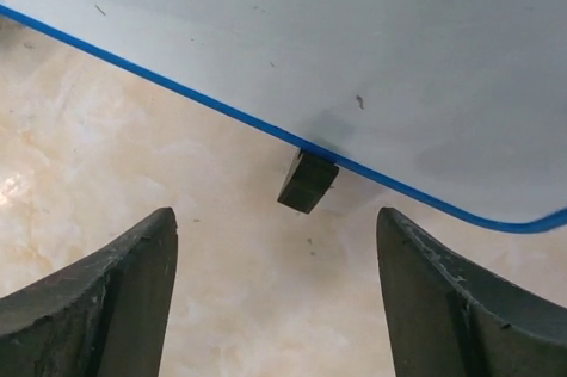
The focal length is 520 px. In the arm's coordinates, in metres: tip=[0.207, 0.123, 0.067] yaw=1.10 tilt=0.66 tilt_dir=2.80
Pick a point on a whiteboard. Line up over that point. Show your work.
Whiteboard: pixel (497, 26)
Where the gripper would land: (289, 187)
Error right in the image: about 0.047 m
Error up in the image: about 0.054 m
Image right, in the arm's axes = (cos(yaw), sin(yaw)) = (cos(1.10), sin(1.10)) = (0.454, 0.891)
Image up, in the arm's axes = (-sin(yaw), cos(yaw)) = (-0.891, 0.454)
Move = error right * image right + error up * image up = 0.047 * (0.454, 0.891) + 0.054 * (-0.891, 0.454) = (-0.027, 0.066) m
Target = tip + move = (0.207, 0.123) + (-0.027, 0.066) = (0.180, 0.189) m
Distance to move = sqrt((-0.027)^2 + 0.066^2) = 0.071 m
Already lined up (within 0.02 m)? 0.071 >= 0.02, so no
